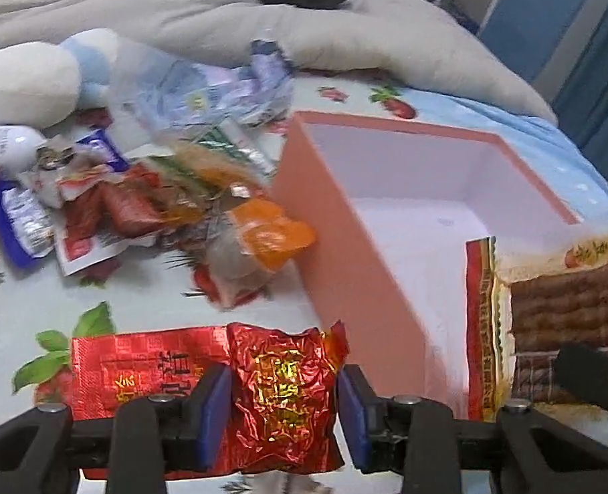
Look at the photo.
Could you figure out which of pixel column 96, row 300 and pixel column 572, row 269 is farther away?
pixel column 96, row 300
Report the depth value at pixel column 265, row 368.
15.3 cm
Depth ordering question: pixel column 1, row 254 in front of pixel column 376, row 458 relative to the camera? Reply YES or NO.
NO
